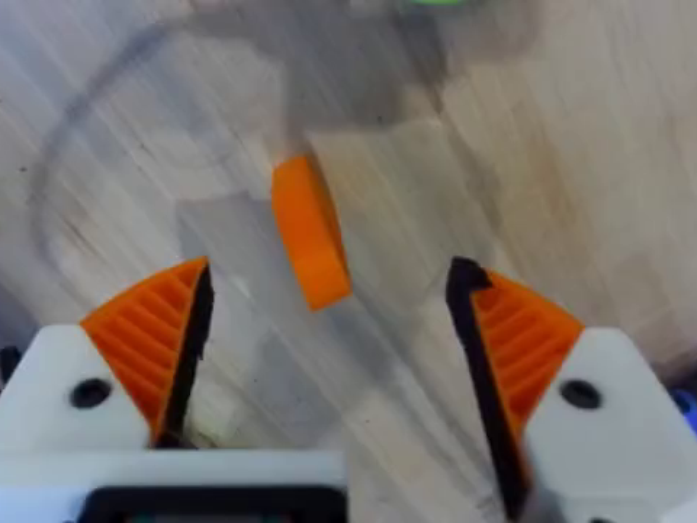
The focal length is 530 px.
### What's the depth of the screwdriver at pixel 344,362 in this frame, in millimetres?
This image doesn't seem to have a screwdriver in it.

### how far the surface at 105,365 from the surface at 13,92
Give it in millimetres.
175 mm.

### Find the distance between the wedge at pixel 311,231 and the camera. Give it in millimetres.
223 mm.

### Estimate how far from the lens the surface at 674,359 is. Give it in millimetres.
376 mm.

